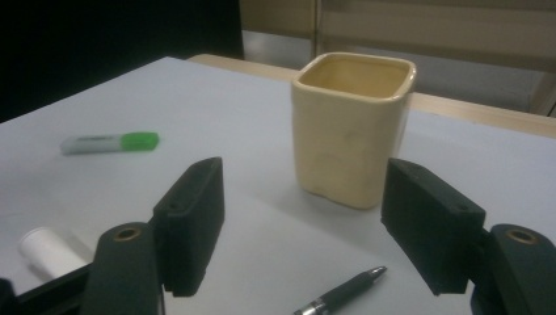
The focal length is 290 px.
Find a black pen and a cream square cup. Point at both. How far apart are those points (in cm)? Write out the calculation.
Black pen: at (341, 293), depth ≈ 19.1 cm
Cream square cup: at (353, 127), depth ≈ 20.6 cm
Gap across the image ≈ 11.3 cm
Depth gap = 20.6 - 19.1 = 1.5 cm
Total distance = √(gap across the image² + depth gap²) = √(11.3² + 1.5²) = 11.4 cm
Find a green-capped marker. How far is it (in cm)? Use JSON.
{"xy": [112, 143], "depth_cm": 35.4}
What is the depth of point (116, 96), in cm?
48.6
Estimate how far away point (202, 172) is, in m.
0.087
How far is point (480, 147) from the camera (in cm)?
31.8
